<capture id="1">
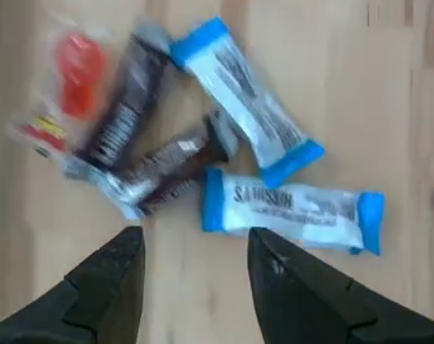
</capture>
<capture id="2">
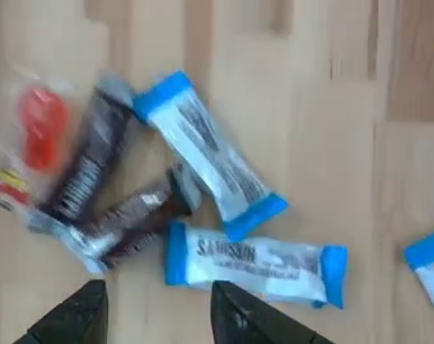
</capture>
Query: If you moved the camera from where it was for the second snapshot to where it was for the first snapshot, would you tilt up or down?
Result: Down
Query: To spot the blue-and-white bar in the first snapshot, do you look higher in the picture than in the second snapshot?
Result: Yes
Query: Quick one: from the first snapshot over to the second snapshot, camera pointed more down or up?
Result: Up
